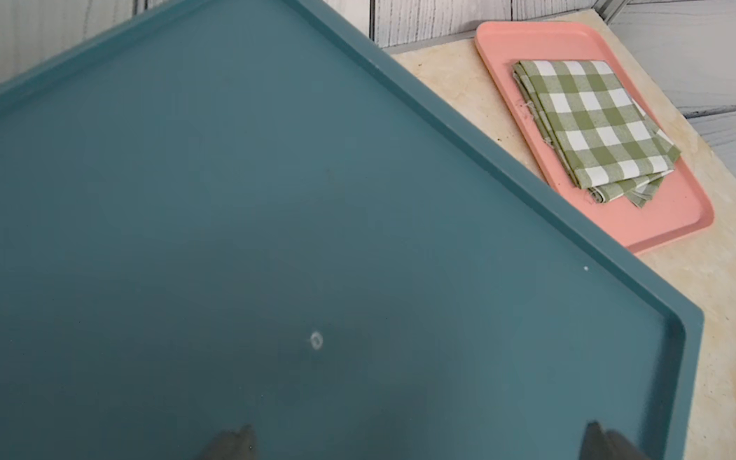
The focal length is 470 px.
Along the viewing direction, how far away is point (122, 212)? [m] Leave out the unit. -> 0.135
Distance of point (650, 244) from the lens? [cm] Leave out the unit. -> 47.7
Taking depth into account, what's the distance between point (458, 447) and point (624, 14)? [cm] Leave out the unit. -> 74.2
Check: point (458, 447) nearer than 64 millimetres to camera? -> no
